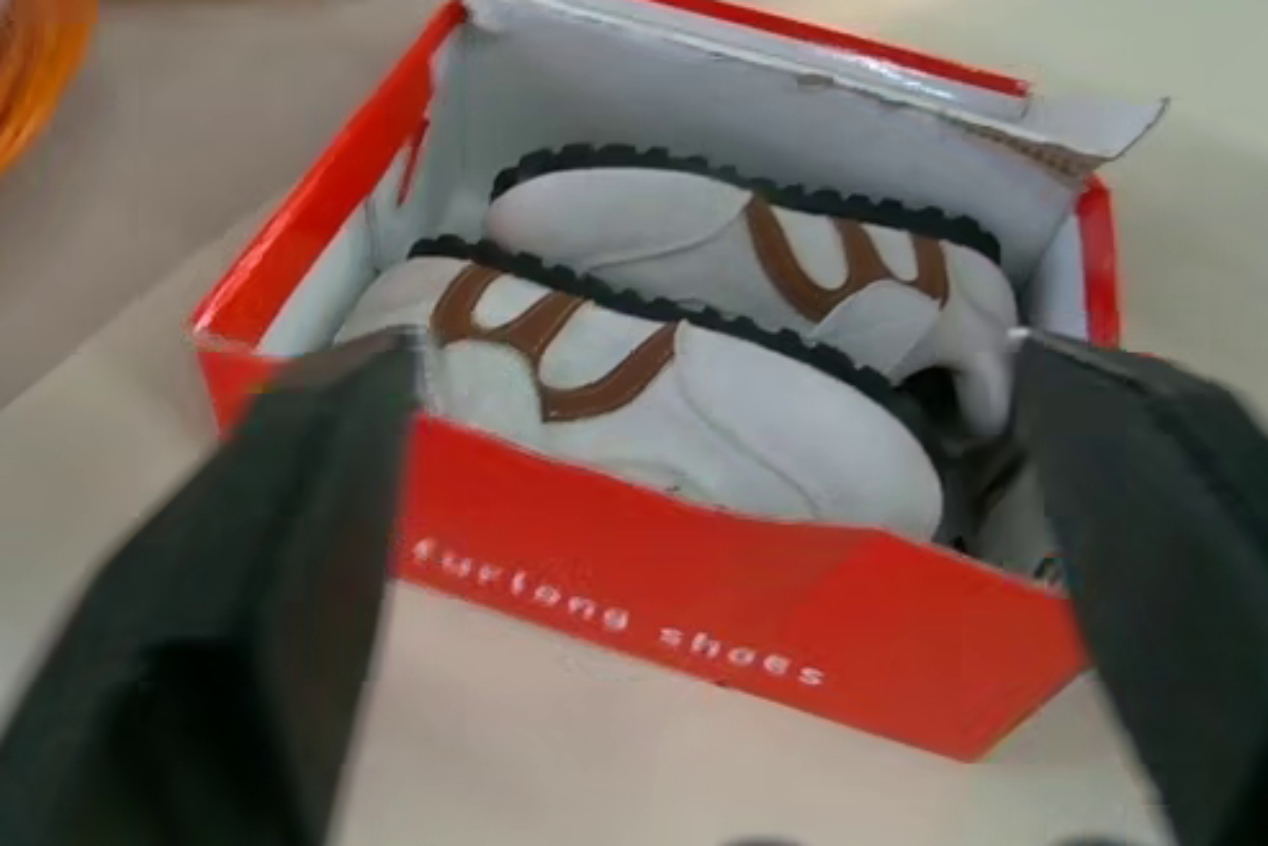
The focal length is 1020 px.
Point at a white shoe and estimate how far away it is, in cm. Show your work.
Pixel: (675, 407)
Endpoints: (357, 305), (943, 491)
Size in pixels = √((943 - 357)² + (491 - 305)²) = 615 px
Actual size ≈ 15.2 cm
Distance from the camera = focal length · actual size / size in pixels = 1020 · 15.2 / 615 = 25.2 cm
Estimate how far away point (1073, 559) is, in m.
0.085
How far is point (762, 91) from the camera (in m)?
0.293
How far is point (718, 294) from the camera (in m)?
0.270
